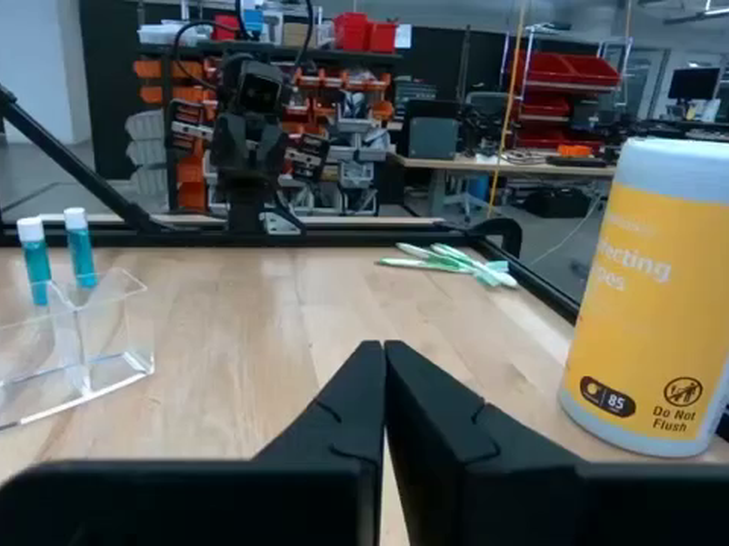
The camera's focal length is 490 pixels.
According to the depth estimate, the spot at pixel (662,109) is 539 cm from the camera.
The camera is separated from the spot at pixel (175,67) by 247 cm.
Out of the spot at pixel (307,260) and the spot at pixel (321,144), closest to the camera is the spot at pixel (321,144).
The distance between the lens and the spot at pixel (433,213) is 288 cm.
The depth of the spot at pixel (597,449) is 36 cm.
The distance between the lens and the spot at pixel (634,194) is 33 cm.
